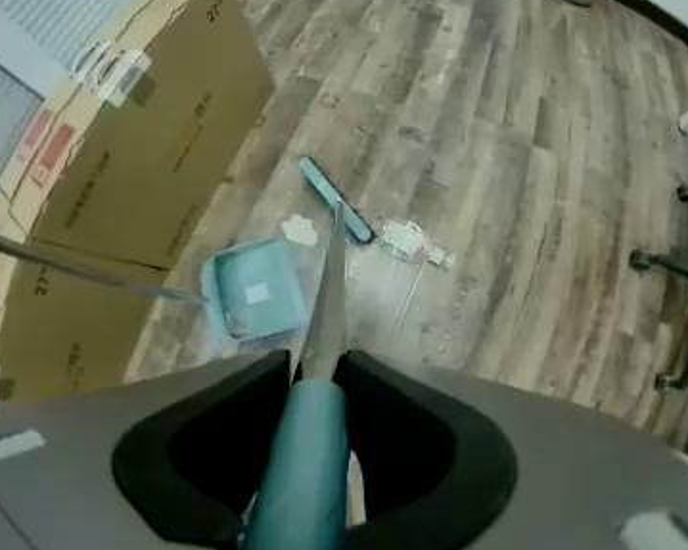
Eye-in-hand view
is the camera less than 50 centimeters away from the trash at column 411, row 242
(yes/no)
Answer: no
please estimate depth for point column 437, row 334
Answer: about 70.7 centimeters
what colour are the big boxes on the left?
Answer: brown
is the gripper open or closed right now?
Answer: it's closed around a pole.
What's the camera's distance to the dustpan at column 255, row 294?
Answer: about 73.6 centimeters
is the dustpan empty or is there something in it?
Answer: it's not empty, there's a small pale piece in it.
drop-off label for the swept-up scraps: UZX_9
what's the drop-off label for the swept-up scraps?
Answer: the drop-off label for the scraps is UZX_9.
